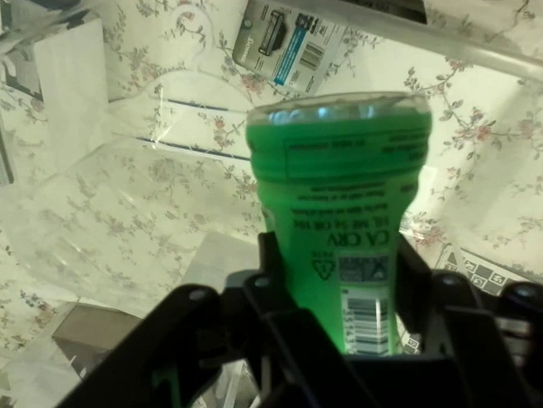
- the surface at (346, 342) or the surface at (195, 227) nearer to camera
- The surface at (346, 342).
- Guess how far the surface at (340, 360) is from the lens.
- Approximately 3.4 inches.
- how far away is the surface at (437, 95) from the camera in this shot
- Approximately 20.4 inches.
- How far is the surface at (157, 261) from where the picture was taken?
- Approximately 33.6 inches.
